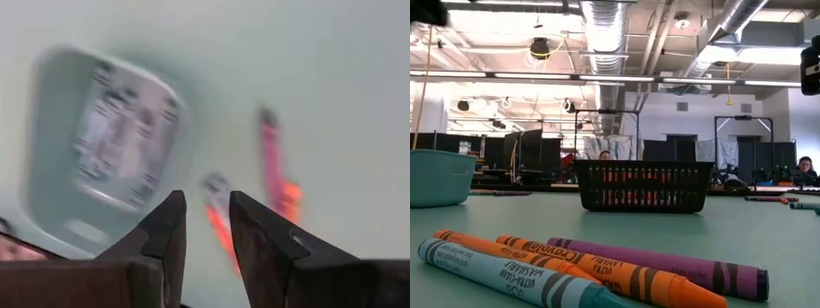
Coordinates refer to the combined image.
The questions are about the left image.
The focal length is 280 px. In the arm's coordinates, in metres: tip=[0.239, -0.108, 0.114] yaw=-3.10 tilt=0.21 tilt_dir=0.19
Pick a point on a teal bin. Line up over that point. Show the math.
Teal bin: at (58, 145)
Spot straight below the gripper: (227, 121)
Error right in the picture ≈ -0.169 m
Error up in the picture ≈ -0.035 m
Picture right, in the arm's axes = (cos(yaw), sin(yaw)) = (cos(-3.10), sin(-3.10)) = (-0.999, -0.042)
Picture up, in the arm's axes = (-sin(yaw), cos(yaw)) = (0.042, -0.999)
Move = error right × picture right + error up × picture up = -0.169 × (-0.999, -0.042) + (-0.035) × (0.042, -0.999) = (0.167, 0.042) m
New position = tip + move = (0.239, -0.108) + (0.167, 0.042) = (0.406, -0.066) m
Distance to move = √(0.167² + 0.042²) = 0.172 m
Lined up to begin with (within 0.02 m)? 0.172 ≥ 0.02, so no
